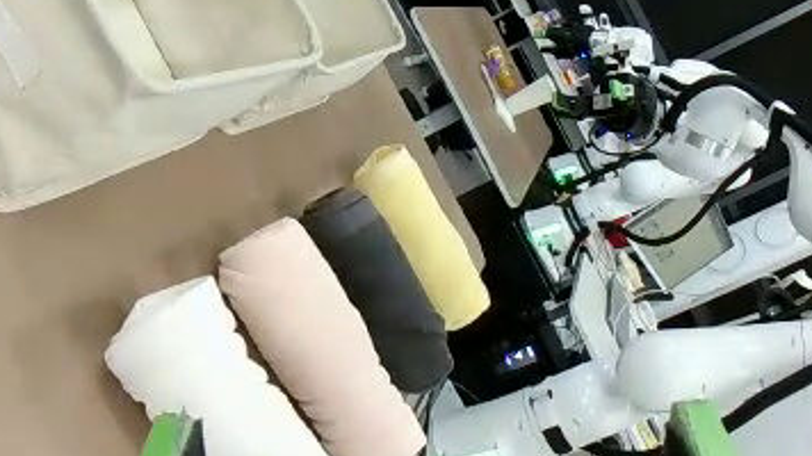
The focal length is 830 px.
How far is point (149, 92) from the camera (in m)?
0.41
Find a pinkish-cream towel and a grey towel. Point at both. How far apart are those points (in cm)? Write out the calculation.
Pinkish-cream towel: pixel (306, 329), depth ≈ 59.6 cm
Grey towel: pixel (343, 222), depth ≈ 72.8 cm
Gap in the image plane ≈ 7.6 cm
Depth gap = 72.8 − 59.6 = 13.2 cm
Straight-line distance = √(gap in the image plane² + depth gap²) = √(7.6² + 13.2²) = 15.2 cm
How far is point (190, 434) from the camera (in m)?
0.13
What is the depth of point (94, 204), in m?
0.52
